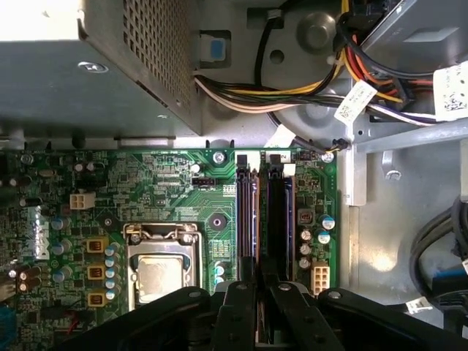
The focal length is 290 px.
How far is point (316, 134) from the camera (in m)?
0.20
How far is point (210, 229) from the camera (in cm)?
19.6
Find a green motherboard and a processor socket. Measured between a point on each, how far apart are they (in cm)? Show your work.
Green motherboard: pixel (96, 223), depth ~ 19.7 cm
Processor socket: pixel (163, 250), depth ~ 19.2 cm
Difference across the image ~ 5.0 cm
Depth difference = 19.7 - 19.2 = 0.5 cm
Straight-line distance = sqrt(difference across the image**2 + depth difference**2) = sqrt(5.0**2 + 0.5**2) = 5.0 cm
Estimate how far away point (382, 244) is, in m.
0.21
